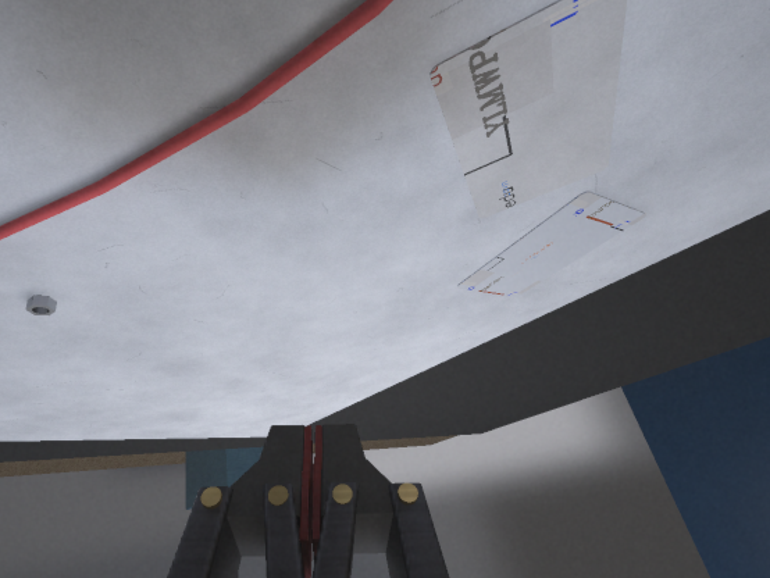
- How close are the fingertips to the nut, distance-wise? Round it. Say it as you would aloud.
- fifteen centimetres
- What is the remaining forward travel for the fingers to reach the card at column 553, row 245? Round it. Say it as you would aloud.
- twelve centimetres
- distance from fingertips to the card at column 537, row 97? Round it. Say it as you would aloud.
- thirteen centimetres
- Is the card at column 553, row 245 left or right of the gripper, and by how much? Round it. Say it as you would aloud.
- right: twelve centimetres
